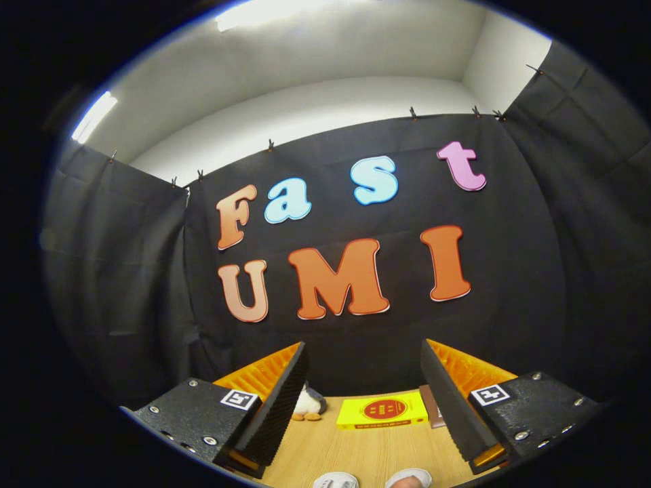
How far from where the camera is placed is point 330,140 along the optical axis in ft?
3.392

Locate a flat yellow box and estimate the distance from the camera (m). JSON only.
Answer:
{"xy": [382, 411], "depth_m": 0.464}

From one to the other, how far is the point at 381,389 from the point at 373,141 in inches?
50.33

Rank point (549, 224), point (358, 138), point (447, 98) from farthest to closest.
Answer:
point (447, 98) > point (358, 138) > point (549, 224)

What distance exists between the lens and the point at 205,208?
117.8 cm

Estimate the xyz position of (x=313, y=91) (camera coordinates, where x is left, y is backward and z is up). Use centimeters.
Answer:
(17.2, -144.8, 146.3)

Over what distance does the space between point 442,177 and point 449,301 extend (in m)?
0.598

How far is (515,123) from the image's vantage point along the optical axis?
0.703m

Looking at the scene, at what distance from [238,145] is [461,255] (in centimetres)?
163.1

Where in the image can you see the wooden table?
(362,451)

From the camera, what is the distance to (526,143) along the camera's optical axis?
662 mm

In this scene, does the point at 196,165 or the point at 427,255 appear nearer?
the point at 427,255

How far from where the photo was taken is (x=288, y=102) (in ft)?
4.803

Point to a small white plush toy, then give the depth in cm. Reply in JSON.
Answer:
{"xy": [309, 404], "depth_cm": 54.8}

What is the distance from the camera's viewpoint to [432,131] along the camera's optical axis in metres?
0.895

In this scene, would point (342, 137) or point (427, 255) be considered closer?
point (427, 255)

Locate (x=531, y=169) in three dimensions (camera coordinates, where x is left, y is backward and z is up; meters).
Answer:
(-0.965, -0.662, 0.442)

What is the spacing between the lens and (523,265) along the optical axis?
2.058 feet

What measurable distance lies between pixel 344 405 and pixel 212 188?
1.396 m

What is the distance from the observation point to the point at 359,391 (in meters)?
0.711
